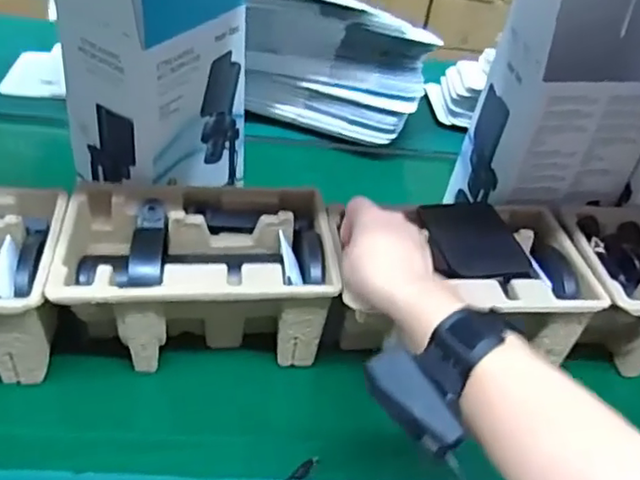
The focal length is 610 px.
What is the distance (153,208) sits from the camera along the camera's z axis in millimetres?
547

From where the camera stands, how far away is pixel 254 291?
0.479 metres

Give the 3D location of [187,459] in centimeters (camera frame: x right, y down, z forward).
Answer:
(-12.5, 20.7, 57.2)

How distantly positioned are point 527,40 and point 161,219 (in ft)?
1.239

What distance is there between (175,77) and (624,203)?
0.484 meters

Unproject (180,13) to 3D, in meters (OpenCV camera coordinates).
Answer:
(-0.118, -0.192, 0.515)

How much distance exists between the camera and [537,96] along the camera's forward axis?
0.559 metres

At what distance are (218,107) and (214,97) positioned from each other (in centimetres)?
1.6

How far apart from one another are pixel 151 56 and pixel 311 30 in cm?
36.6

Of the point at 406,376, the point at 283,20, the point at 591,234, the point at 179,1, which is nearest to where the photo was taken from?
the point at 406,376

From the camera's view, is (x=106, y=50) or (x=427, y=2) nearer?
(x=106, y=50)

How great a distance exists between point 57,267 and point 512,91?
44.6cm

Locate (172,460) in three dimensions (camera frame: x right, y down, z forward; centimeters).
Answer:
(-13.8, 20.7, 56.9)

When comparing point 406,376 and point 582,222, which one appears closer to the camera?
point 406,376

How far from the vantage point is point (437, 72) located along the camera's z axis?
1025 mm

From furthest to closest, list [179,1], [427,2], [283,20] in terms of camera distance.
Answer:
1. [427,2]
2. [283,20]
3. [179,1]

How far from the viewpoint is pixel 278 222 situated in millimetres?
548

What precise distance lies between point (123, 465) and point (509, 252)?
40.3cm

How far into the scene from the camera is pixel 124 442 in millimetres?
560

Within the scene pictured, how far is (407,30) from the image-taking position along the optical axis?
0.855 m

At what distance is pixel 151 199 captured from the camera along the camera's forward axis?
1.805 feet

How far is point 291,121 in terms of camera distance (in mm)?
873

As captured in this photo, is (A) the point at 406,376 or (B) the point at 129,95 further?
(B) the point at 129,95
